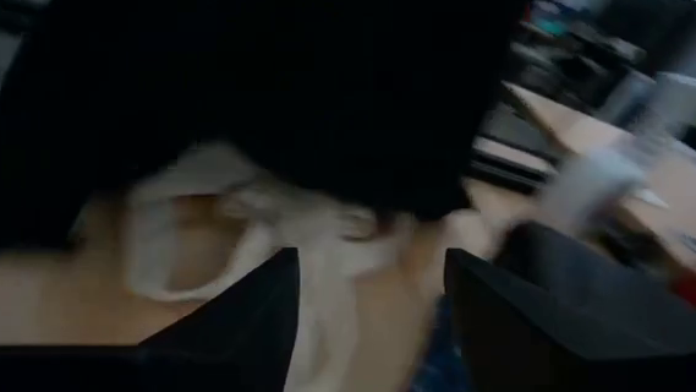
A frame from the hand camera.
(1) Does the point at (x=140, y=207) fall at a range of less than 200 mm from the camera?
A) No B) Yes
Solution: A
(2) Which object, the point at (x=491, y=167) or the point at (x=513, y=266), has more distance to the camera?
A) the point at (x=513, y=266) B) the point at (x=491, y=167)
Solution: B
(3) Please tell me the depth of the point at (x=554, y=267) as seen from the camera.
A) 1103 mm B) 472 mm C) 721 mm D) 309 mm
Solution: D
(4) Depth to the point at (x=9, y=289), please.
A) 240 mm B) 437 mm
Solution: A
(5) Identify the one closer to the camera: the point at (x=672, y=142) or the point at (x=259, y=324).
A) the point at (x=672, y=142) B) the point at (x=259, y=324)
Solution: B
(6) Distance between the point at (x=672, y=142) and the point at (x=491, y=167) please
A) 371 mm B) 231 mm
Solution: B
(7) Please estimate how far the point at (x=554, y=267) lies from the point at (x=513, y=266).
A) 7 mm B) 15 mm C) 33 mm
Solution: C
